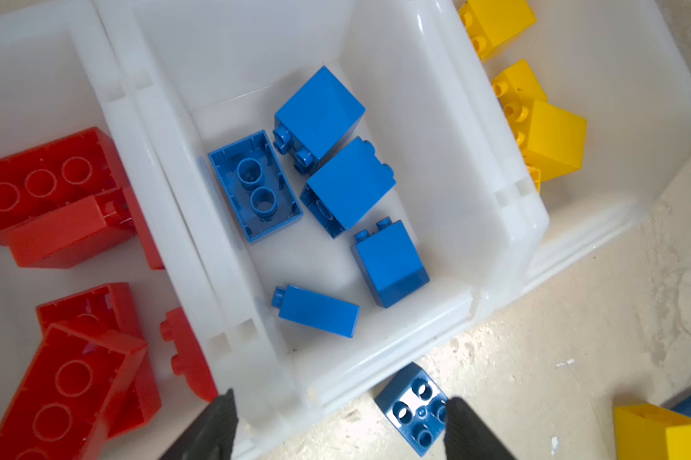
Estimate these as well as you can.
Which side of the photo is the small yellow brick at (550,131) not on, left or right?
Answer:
left
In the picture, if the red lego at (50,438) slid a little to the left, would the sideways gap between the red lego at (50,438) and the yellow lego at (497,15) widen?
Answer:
yes
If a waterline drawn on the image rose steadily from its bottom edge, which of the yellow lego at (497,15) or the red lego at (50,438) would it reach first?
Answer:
the red lego
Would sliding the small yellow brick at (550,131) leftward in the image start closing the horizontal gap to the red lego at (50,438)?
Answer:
yes
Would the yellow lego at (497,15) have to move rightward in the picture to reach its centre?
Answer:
no
